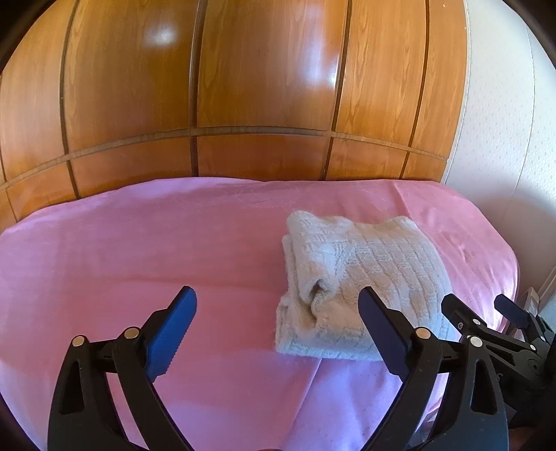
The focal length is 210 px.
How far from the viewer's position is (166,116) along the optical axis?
0.408 m

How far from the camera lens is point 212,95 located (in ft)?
1.361

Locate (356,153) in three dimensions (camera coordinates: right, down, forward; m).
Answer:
(0.255, -0.249, 0.631)

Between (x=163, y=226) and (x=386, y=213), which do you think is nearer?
(x=163, y=226)

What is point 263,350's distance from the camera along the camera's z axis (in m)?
0.222

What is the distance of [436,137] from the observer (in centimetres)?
67.3

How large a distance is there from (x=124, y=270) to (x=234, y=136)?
39.6cm

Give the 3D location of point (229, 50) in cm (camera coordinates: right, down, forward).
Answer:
(-10.9, -41.4, 35.5)

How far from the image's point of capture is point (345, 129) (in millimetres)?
567

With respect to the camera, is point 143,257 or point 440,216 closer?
point 143,257

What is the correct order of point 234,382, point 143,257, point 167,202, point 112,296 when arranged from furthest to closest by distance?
point 167,202 → point 143,257 → point 112,296 → point 234,382

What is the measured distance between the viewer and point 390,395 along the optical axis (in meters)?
0.174

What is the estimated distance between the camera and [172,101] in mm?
391

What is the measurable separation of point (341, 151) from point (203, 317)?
0.588 m

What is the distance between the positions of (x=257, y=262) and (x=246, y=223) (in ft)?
0.331

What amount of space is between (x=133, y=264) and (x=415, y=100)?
932 millimetres

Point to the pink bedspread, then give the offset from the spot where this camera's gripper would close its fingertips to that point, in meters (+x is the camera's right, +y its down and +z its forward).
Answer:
[139,250], offset (-0.236, 0.000, 0.183)

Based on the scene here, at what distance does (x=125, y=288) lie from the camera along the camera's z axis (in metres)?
0.250
